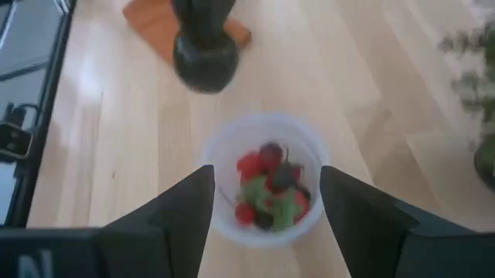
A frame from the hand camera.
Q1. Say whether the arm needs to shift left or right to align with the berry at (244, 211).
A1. Left

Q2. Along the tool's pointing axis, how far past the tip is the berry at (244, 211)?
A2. About 9.5cm

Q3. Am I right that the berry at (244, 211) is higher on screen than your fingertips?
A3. No

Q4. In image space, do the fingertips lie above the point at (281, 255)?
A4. Yes

